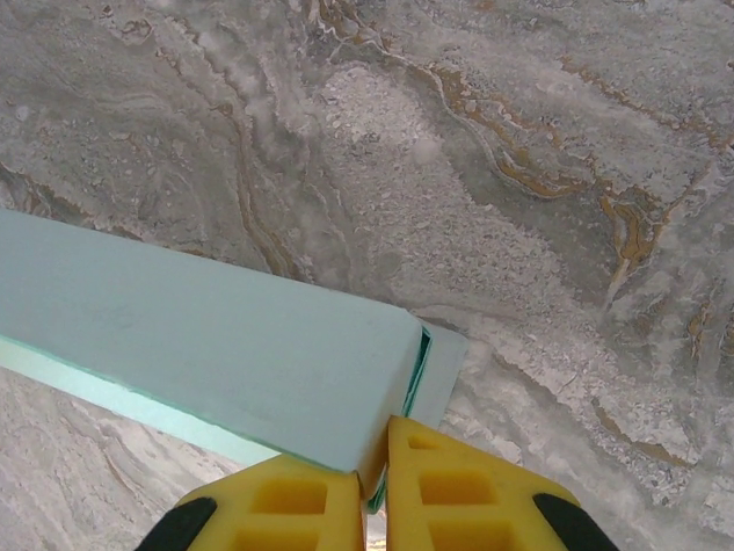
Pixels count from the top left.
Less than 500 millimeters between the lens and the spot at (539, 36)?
yes

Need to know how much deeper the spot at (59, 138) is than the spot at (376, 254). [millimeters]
66 millimeters

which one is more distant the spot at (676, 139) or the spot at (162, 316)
the spot at (676, 139)

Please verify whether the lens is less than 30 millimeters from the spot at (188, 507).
no

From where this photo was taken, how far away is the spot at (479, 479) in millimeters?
71 millimeters

